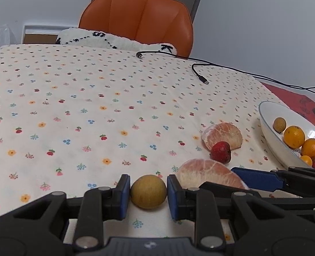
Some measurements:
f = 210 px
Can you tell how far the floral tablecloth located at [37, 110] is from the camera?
21.5 cm.
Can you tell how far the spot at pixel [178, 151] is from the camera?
23.3 cm.
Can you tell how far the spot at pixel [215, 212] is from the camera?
8.0 cm.
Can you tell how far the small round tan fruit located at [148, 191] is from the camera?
15.0 cm.
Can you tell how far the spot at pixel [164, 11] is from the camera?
82.8 cm.
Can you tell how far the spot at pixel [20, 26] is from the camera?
123.0 cm.
